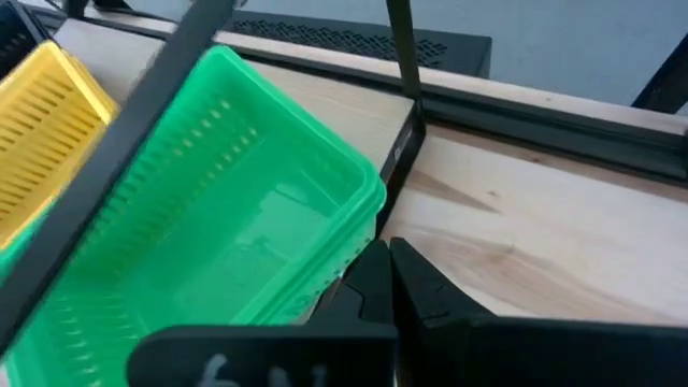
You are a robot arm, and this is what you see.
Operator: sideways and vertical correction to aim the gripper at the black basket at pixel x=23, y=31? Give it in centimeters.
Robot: 26.9 cm to the left / 8.1 cm up
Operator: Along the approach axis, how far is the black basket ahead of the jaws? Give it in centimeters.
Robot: 20.6 cm
